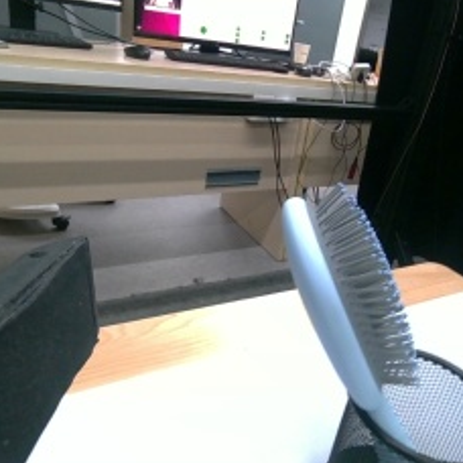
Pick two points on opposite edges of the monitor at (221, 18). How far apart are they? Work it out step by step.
Physical size ≈ 60.5 cm
Endpoints: (135, 18), (295, 18)
Size in the image = 295 − 135 = 160 px
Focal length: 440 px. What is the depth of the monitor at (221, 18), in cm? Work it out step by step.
Depth = focal length × physical size / size in the image = 440 × 60.5 / 160 = 166.4 cm
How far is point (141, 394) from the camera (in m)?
0.346
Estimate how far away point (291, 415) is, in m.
0.348
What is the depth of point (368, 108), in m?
1.293
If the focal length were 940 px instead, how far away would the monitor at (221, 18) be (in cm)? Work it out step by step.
Depth = focal length × physical size / size in the image = 940 × 60.5 / 160 = 355.4 cm
